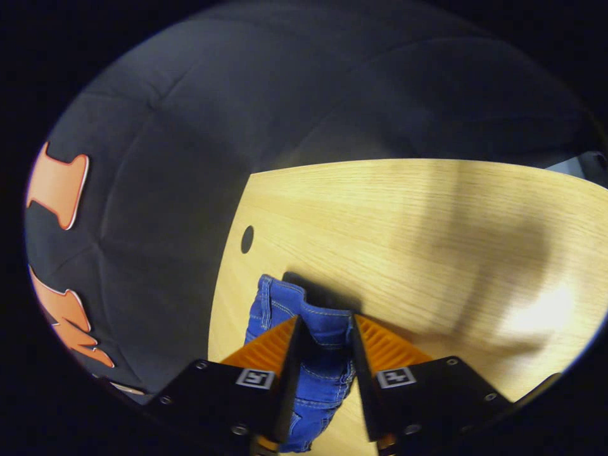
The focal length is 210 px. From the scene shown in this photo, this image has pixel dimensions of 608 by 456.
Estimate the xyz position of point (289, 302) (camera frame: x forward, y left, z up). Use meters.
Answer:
(0.165, 0.014, -0.073)

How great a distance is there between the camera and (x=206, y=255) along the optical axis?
42.4 cm

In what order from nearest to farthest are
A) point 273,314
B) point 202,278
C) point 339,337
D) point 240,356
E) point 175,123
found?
point 240,356, point 339,337, point 273,314, point 175,123, point 202,278

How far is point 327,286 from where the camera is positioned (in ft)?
0.573

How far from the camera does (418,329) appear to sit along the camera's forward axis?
9.9 centimetres

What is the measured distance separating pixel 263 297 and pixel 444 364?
0.163m

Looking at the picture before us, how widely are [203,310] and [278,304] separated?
1.329 feet

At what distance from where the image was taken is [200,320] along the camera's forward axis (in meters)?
0.450

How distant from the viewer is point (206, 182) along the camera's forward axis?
1.234 ft

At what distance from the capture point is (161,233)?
0.343 meters

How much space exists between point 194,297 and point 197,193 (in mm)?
285

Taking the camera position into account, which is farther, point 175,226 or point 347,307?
point 175,226

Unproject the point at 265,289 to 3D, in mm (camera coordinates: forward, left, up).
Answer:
(180, 37, -65)

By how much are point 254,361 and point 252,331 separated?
0.389ft

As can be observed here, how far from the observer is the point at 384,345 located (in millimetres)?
89

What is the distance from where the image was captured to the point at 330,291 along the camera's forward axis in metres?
0.170

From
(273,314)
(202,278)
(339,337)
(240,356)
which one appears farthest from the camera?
(202,278)

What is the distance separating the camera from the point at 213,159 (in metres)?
0.366

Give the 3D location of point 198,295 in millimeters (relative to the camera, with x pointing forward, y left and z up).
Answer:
(434, 268, -187)

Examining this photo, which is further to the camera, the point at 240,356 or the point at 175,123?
the point at 175,123

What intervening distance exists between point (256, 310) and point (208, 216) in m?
0.295

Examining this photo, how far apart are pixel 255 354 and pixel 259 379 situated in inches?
1.10
